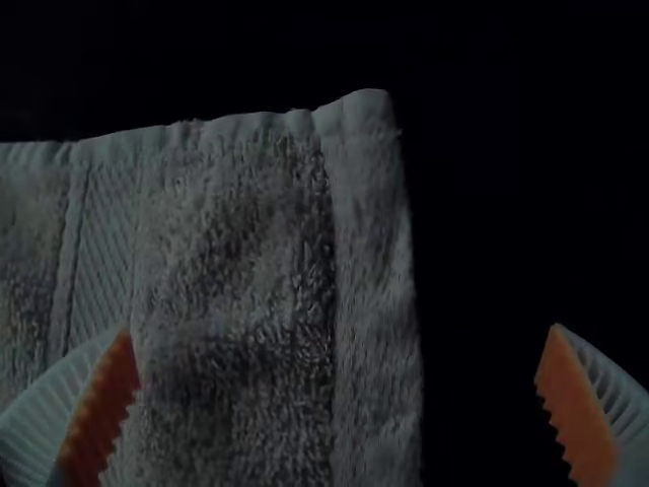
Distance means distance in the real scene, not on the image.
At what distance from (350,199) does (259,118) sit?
0.107ft

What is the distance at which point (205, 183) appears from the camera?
128 millimetres

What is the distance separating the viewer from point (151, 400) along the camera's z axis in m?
0.11

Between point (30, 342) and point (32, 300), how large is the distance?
11mm

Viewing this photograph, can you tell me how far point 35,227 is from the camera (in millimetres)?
130

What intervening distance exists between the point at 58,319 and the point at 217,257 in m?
0.04

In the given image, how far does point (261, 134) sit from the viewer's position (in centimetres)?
13.1

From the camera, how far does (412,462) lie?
4.07 inches

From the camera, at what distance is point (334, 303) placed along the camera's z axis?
11.5cm

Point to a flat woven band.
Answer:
(100, 245)

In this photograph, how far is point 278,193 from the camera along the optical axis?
0.12m

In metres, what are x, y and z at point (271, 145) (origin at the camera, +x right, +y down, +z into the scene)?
(-0.014, -0.026, 0.129)

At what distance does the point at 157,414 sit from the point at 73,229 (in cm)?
5.2

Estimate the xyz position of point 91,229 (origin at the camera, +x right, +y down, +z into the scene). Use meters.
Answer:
(-0.060, -0.007, 0.128)

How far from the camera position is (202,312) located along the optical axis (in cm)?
11.8
